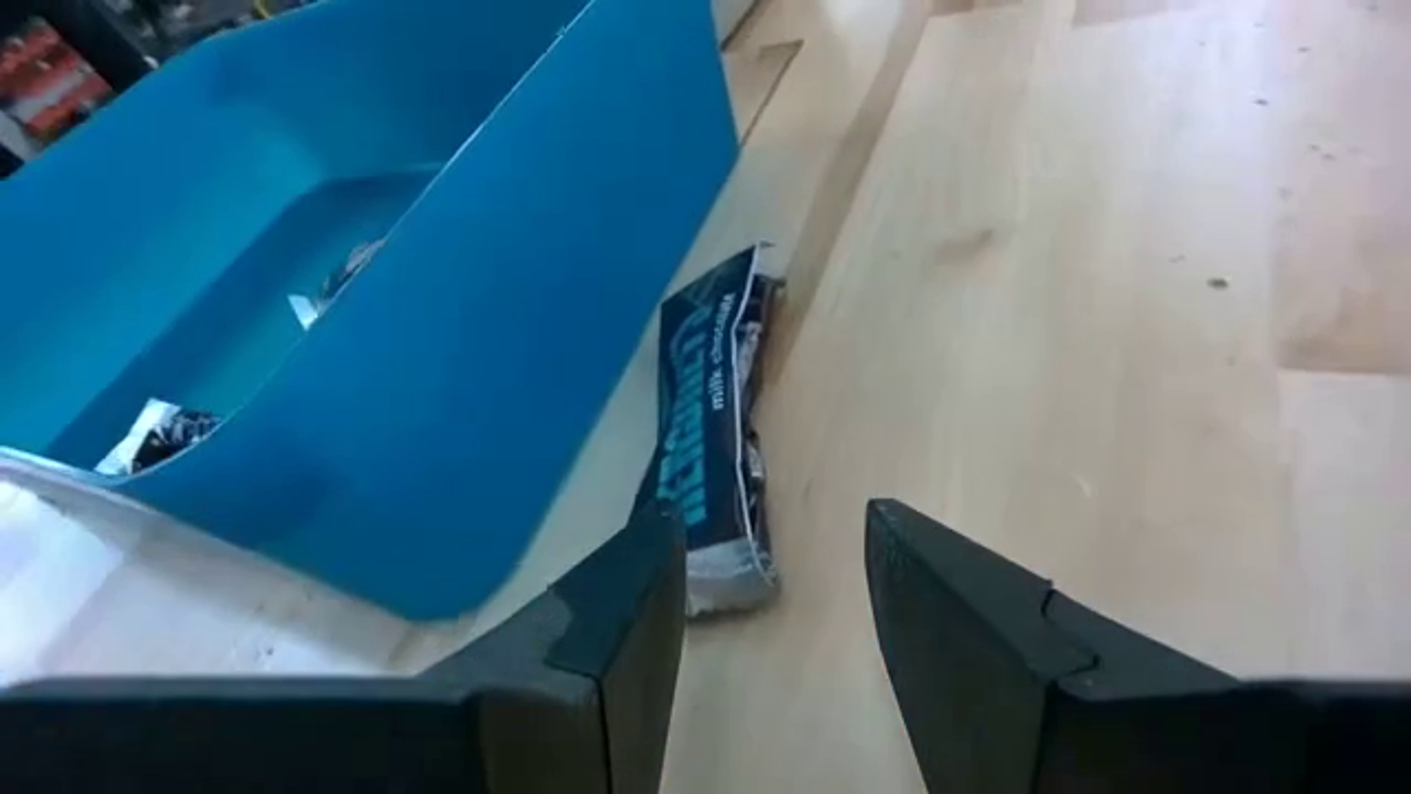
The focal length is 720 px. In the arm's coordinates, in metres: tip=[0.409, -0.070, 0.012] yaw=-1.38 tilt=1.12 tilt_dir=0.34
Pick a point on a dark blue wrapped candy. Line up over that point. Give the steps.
Dark blue wrapped candy: pixel (715, 433)
Spot straight below the gripper: (804, 589)
Offset right in the image ≈ -0.012 m
Offset up in the image ≈ 0.025 m
Image right, in the arm's axes = (cos(yaw), sin(yaw)) = (cos(-1.38), sin(-1.38)) = (0.190, -0.982)
Image up, in the arm's axes = (-sin(yaw), cos(yaw)) = (0.982, 0.190)
Move = offset right × image right + offset up × image up = -0.012 × (0.190, -0.982) + 0.025 × (0.982, 0.190) = (0.022, 0.017) m
Goal = tip + move = (0.409, -0.070) + (0.022, 0.017) = (0.431, -0.053) m
Length of the move = √(0.022² + 0.017²) = 0.028 m
Lined up to begin with (within 0.02 m)? 0.028 ≥ 0.02, so no
